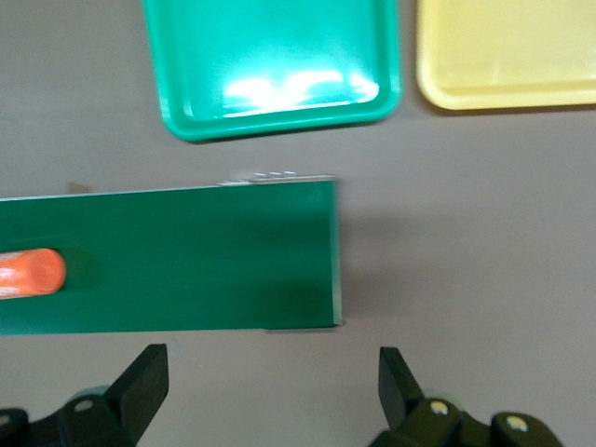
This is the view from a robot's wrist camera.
Q1. Depth of the dark-green conveyor belt located at (x=187, y=252) from the viewer? Reply in plain English.
A1. 363 mm from the camera.

Q2. Do you see a yellow tray anywhere?
A2. Yes.

